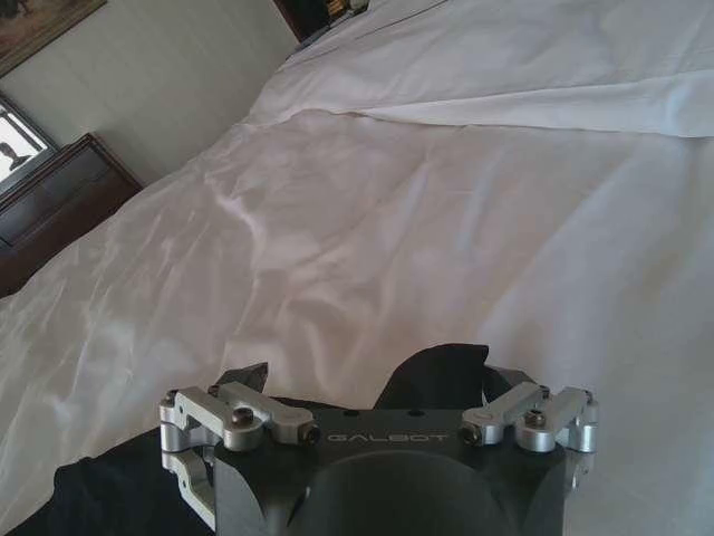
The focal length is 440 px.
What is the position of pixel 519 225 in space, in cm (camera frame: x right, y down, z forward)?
(10.7, -3.0, 27.7)

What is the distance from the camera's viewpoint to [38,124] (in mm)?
2697

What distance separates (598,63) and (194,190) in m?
0.84

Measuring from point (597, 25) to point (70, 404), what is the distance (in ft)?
1.98

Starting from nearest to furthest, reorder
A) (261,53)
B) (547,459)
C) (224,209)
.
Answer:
1. (547,459)
2. (224,209)
3. (261,53)

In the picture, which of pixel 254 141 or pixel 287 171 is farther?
pixel 254 141

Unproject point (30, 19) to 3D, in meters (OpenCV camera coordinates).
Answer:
(-1.879, -1.479, 2.539)

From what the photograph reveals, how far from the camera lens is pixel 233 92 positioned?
313.5 centimetres

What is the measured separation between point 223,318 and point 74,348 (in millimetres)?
295

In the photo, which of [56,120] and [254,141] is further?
[56,120]

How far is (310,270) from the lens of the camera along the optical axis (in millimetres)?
395

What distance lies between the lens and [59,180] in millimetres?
2445

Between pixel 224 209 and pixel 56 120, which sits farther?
pixel 56 120

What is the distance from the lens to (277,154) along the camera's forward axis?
0.71 meters

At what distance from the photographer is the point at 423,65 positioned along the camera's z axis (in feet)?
1.68

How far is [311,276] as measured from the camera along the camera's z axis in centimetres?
38.7

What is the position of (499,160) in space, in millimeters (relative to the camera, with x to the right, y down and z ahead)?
(113, -86, 335)

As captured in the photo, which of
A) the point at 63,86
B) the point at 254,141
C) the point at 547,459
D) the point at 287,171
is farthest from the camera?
the point at 63,86

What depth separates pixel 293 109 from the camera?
0.87 meters

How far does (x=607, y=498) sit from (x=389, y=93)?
0.51 metres

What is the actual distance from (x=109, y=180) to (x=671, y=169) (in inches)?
112.27

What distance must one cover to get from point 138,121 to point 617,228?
3282mm

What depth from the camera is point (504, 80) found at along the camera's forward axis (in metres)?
0.38
